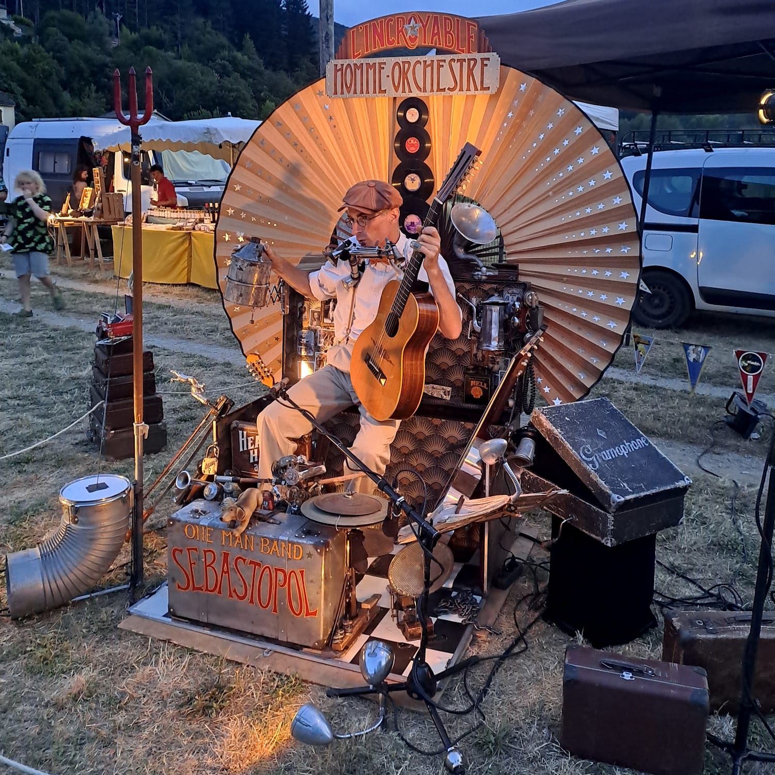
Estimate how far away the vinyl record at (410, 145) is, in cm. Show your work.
Endpoints: (394, 143), (431, 143)
Real span ≈ 23.4 cm
Span in the image = 431 - 394 = 37 px
Focal length ≈ 710 px
Depth = focal length * real span / span in the image = 710 * 23.4 / 37 = 449.0 cm
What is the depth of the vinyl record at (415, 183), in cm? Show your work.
Endpoints: (391, 181), (434, 181)
Real span ≈ 28.0 cm
Span in the image = 434 - 391 = 43 px
Depth = focal length * real span / span in the image = 710 * 28.0 / 43 = 462.3 cm
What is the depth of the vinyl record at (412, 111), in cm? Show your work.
Endpoints: (396, 113), (428, 113)
Real span ≈ 20.3 cm
Span in the image = 428 - 396 = 32 px
Depth = focal length * real span / span in the image = 710 * 20.3 / 32 = 450.4 cm
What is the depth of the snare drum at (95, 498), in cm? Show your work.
Endpoints: (59, 498), (132, 498)
Real span ≈ 32.9 cm
Span in the image = 132 - 59 = 73 px
Depth = focal length * real span / span in the image = 710 * 32.9 / 73 = 320.0 cm
